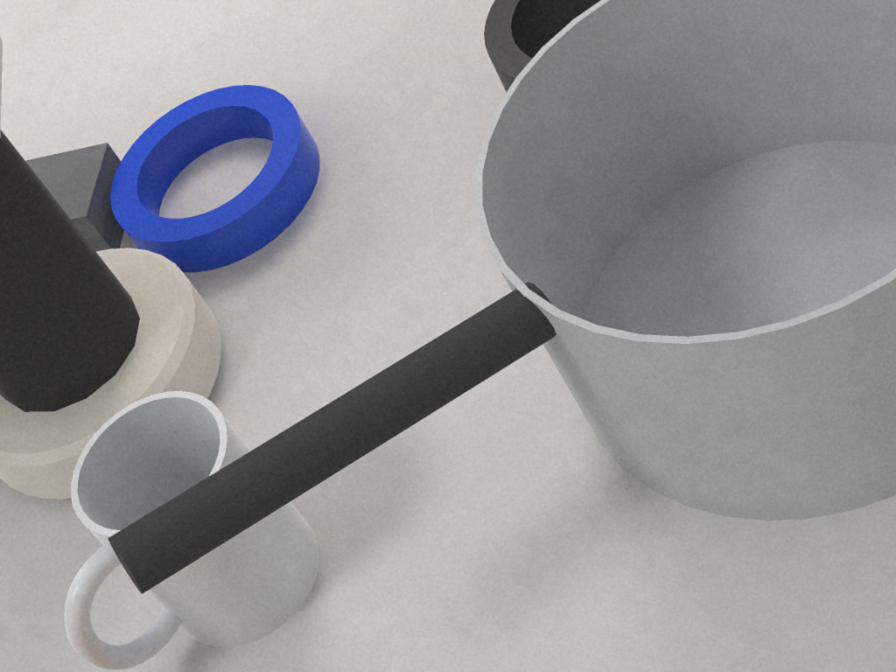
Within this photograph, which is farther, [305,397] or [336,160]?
[336,160]

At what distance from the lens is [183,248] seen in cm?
86.7

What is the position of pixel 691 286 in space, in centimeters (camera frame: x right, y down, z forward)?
(10.3, -2.1, 75.3)

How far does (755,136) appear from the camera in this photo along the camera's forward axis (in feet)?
2.55

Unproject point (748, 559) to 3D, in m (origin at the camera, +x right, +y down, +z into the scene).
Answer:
(0.112, 0.083, 0.665)

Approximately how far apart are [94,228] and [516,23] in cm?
23.6

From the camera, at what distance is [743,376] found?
599mm

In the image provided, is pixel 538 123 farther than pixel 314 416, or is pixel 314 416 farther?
pixel 538 123

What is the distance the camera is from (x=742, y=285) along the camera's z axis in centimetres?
74.3

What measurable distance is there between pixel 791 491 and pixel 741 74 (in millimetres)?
194

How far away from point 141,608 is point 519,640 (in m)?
0.18

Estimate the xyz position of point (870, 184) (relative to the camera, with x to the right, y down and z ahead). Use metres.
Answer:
(0.178, -0.064, 0.752)

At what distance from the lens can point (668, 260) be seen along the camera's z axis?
76.7cm

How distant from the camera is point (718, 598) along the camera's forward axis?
660 mm

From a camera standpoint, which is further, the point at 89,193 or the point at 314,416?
the point at 89,193

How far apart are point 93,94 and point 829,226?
456 millimetres

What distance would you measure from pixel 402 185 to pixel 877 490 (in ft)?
1.00

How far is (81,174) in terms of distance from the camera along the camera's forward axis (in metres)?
0.91

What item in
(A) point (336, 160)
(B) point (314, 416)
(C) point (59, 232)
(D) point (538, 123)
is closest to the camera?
(B) point (314, 416)

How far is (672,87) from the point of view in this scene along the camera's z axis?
2.464 ft

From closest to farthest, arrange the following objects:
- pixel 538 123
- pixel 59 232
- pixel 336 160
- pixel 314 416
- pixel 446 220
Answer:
pixel 314 416
pixel 538 123
pixel 59 232
pixel 446 220
pixel 336 160

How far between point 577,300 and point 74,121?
373 millimetres

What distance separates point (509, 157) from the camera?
0.70m
